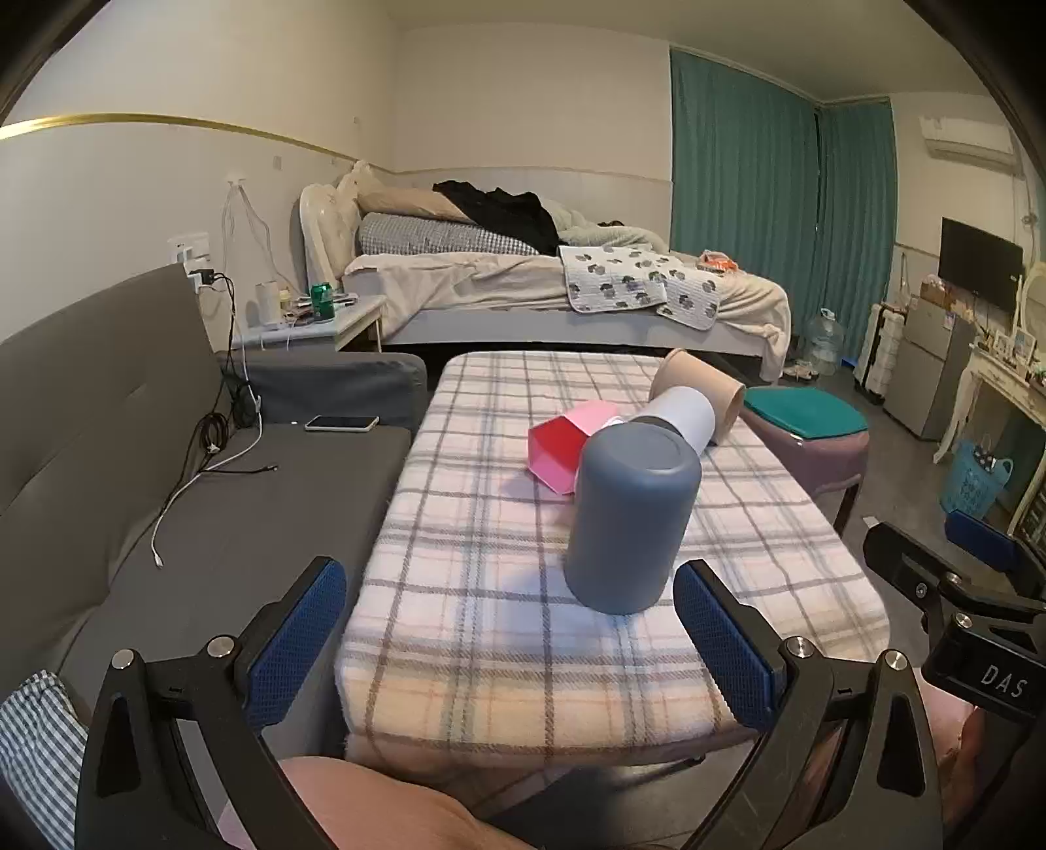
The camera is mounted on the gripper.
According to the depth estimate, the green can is 98 centimeters from the camera.
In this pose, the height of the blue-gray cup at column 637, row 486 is 10 centimeters.
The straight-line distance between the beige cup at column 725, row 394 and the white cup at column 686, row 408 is 8 centimeters.
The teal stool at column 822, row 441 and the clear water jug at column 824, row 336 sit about 246 centimeters from each other.
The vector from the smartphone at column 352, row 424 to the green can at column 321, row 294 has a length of 44 centimeters.
